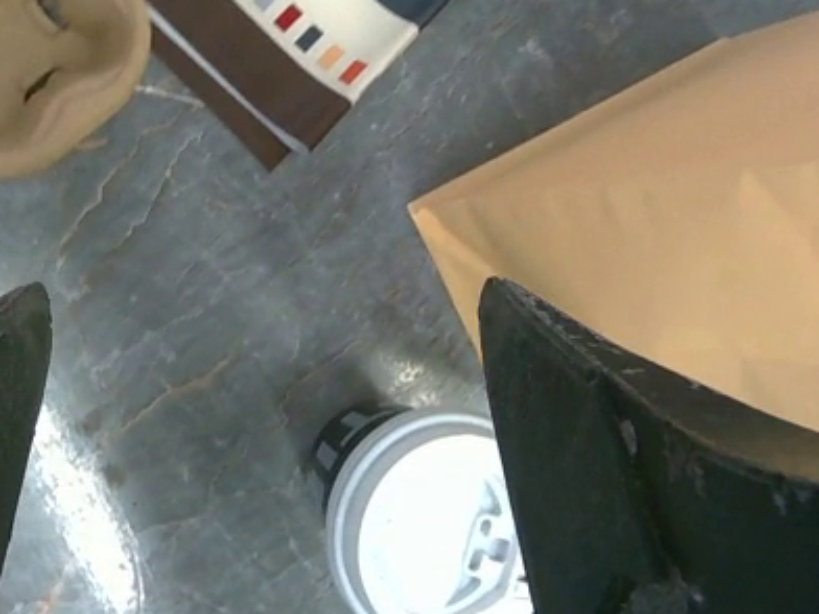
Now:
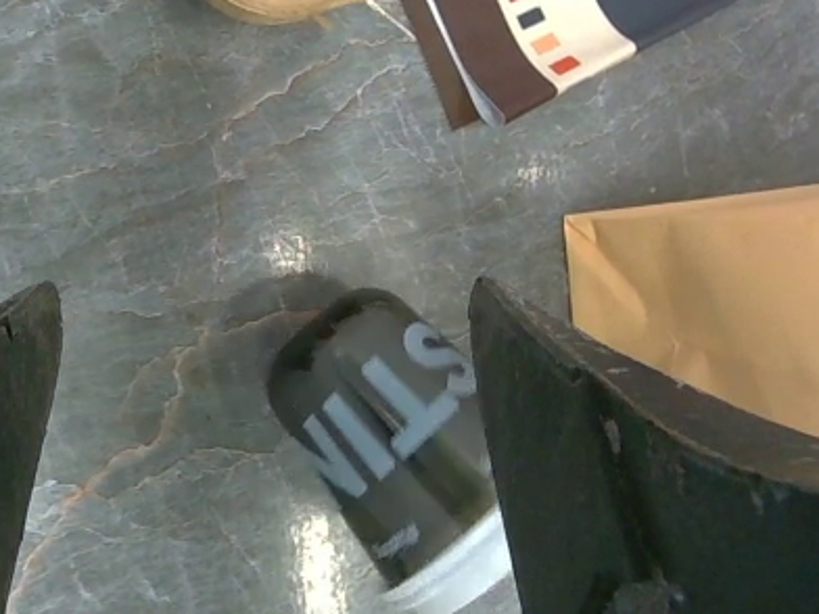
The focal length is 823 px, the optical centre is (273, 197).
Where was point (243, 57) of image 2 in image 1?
[50, 187]
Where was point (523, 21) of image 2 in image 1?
[302, 45]
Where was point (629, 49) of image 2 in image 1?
[412, 30]
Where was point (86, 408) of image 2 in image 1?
[25, 535]
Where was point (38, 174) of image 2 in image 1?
out of view
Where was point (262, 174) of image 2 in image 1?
[105, 281]
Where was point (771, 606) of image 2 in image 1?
on the gripper
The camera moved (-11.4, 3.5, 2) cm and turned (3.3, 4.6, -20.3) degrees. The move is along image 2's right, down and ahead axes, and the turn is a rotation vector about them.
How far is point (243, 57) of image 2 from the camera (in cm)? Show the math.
Same point in image 1: (50, 187)
Lens distortion: small
With the camera's turn undone = (50, 187) rotated by (-3.3, -4.6, 20.3) degrees = (-11, 143)
Shift in x = -11 − 243 = -254 px
Pixels from centre = -11 − 273 = -284 px
Depth = (focal length × move right − pixels from centre × move ahead) ÷ shift = (823 × (-11.4) − (-284) × 2) ÷ (-254) = (-9382.2 − (-568)) ÷ (-254) = -8814.2 ÷ (-254) = 34.7 cm
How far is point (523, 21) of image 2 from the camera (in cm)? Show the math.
Same point in image 1: (302, 45)
Lens distortion: small
With the camera's turn undone = (302, 45) rotated by (-3.3, -4.6, 20.3) degrees = (279, 101)
Shift in x = 279 − 523 = -244 px
Pixels from centre = 279 − 273 = 6 px
Depth = (focal length × move right − pixels from centre × move ahead) ÷ shift = (823 × (-11.4) − 6 × 2) ÷ (-244) = (-9382.2 − 12) ÷ (-244) = -9394.2 ÷ (-244) = 38.5 cm
